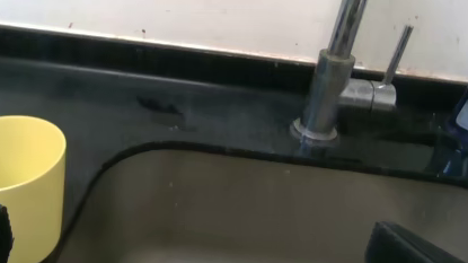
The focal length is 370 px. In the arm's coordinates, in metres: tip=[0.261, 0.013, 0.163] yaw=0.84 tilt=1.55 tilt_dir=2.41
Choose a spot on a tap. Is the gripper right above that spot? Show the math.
Tap: pixel (349, 20)
Going straight down, the gripper lands: below the image
Gap right in the image ≈ 0.153 m
Gap up in the image ≈ 0.292 m
Image right, in the arm's axes = (cos(yaw), sin(yaw)) = (cos(0.84), sin(0.84)) = (0.667, 0.745)
Image up, in the arm's axes = (-sin(yaw), cos(yaw)) = (-0.745, 0.667)
Move = gap right × image right + gap up × image up = 0.153 × (0.667, 0.745) + 0.292 × (-0.745, 0.667) = (-0.115, 0.309) m
Target = tip + move = (0.261, 0.013) + (-0.115, 0.309) = (0.146, 0.322) m
Distance to move = √((-0.115)² + 0.309²) = 0.330 m
Lined up (within 0.02 m)? 0.330 ≥ 0.02, so no
